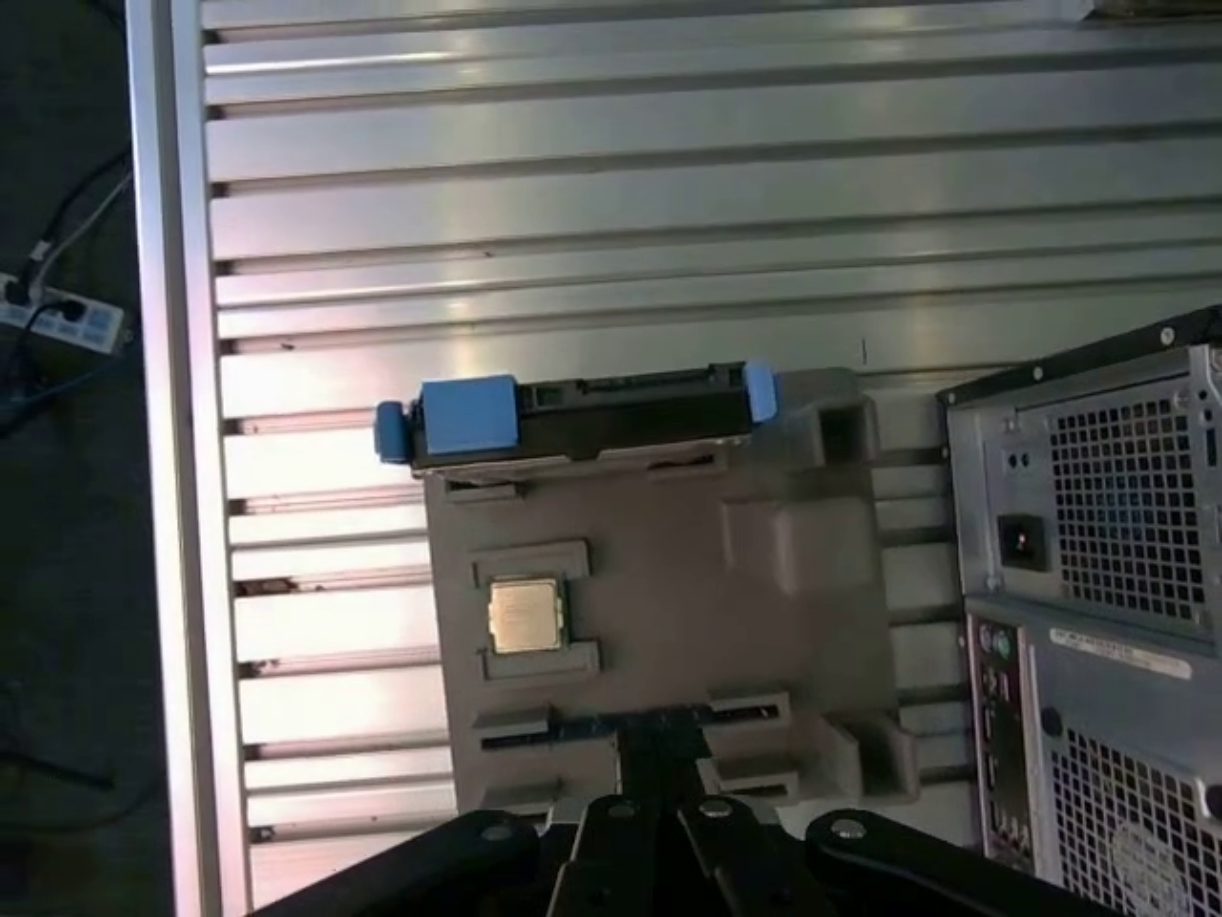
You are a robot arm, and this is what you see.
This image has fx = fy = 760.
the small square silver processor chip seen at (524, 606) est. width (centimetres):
3.3
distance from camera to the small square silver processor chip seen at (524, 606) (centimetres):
35.2
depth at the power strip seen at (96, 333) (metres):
1.194
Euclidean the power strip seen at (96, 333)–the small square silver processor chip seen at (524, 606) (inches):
46.5
